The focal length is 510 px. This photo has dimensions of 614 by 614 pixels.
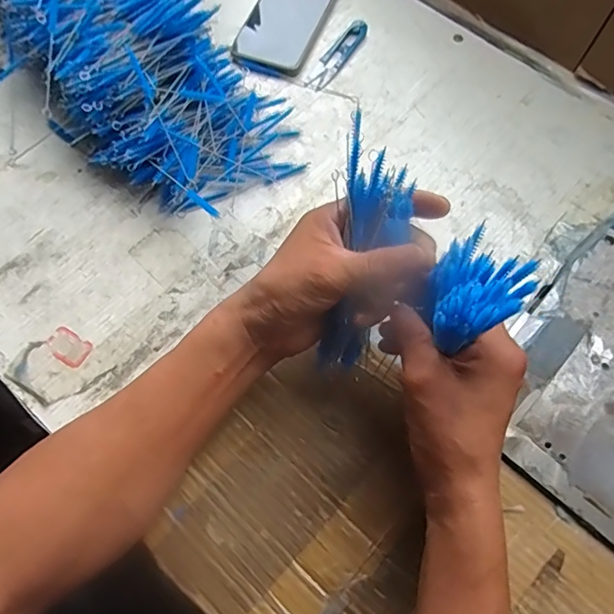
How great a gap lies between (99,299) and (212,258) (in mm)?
100

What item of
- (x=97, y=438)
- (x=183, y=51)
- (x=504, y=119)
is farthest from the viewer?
(x=504, y=119)

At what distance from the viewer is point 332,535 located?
35.8 cm

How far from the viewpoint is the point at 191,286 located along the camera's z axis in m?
0.440

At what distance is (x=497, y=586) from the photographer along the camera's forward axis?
0.281 meters

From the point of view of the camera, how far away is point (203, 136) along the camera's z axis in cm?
46.5

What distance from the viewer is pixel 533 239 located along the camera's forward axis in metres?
0.465

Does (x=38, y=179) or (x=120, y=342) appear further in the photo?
(x=38, y=179)

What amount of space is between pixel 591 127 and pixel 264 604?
1.722ft

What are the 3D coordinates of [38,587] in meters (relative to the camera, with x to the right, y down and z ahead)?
(-0.161, 0.169, 0.309)

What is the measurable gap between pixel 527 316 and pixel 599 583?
7.65 inches

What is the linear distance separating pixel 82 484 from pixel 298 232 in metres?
0.211

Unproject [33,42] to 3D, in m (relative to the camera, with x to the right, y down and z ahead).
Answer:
(-0.257, -0.250, 0.485)

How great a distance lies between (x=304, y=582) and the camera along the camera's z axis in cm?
34.7

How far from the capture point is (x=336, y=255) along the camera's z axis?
12.70 inches

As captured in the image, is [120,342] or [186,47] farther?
[186,47]

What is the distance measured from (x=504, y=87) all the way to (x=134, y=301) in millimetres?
433

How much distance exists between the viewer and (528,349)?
0.408 meters

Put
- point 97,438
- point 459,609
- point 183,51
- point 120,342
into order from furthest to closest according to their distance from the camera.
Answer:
1. point 183,51
2. point 120,342
3. point 97,438
4. point 459,609

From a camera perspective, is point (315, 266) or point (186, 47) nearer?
point (315, 266)

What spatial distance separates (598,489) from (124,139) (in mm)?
468

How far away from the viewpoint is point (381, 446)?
37.7 cm

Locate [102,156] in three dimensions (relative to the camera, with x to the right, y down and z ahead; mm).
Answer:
(-183, -134, 460)
